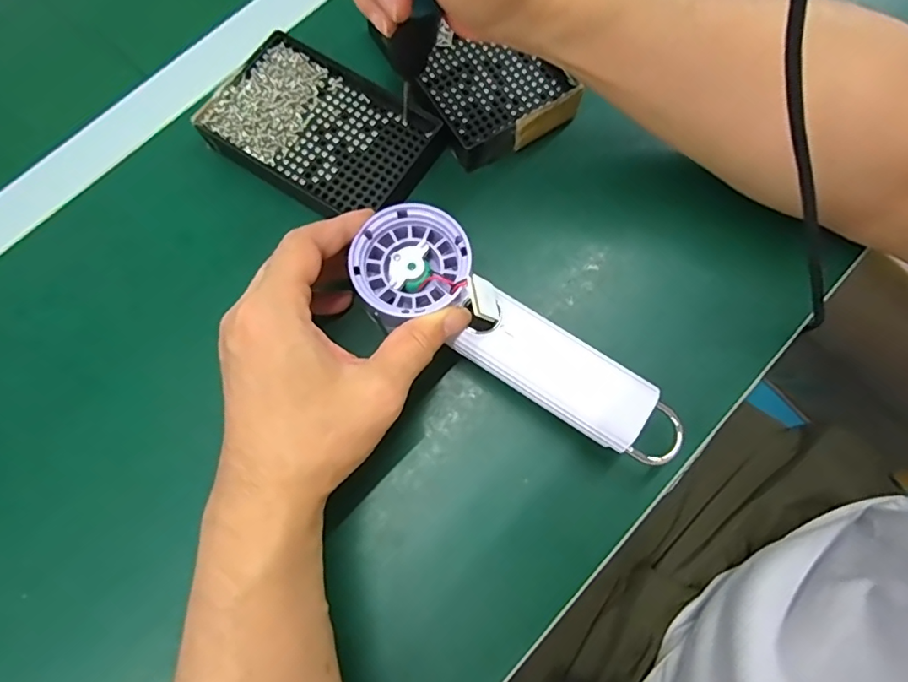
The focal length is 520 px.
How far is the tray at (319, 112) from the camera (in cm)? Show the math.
Edge pixels: (220, 85), (405, 199)
True size ≈ 14.3 cm
Size in the image = √((405 - 220)² + (199 - 85)²) = 217 px
Distance = focal length × true size / size in the image = 520 × 14.3 / 217 = 34.3 cm
